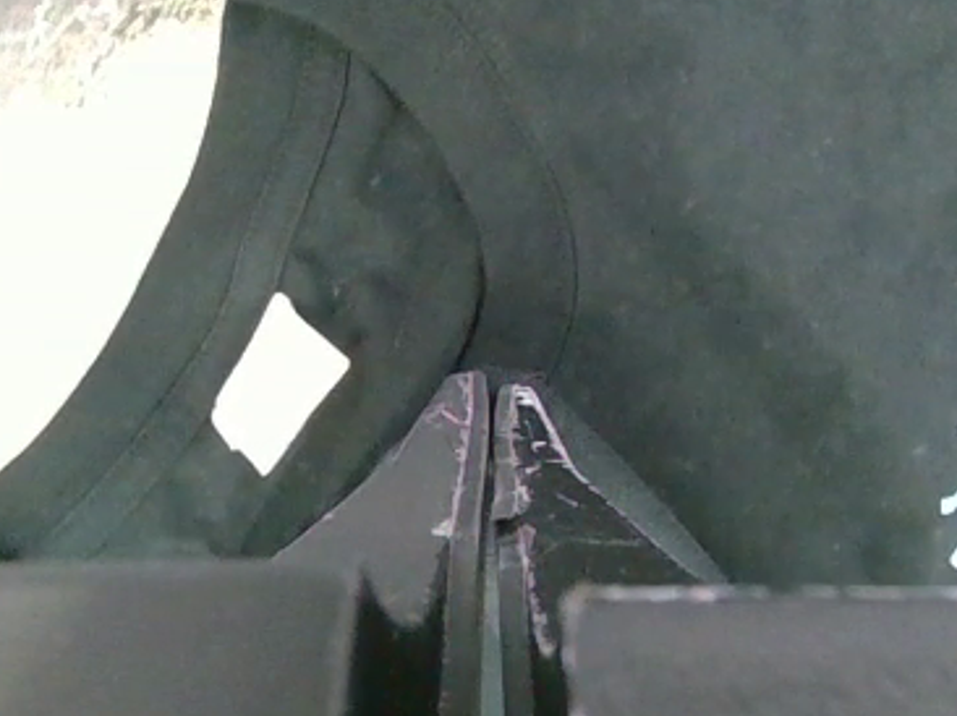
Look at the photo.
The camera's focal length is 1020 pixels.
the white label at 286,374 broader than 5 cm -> No
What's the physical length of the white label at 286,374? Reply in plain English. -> 3.5 cm, roughly.
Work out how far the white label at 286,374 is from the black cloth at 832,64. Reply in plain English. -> That's roughly 14.7 cm.
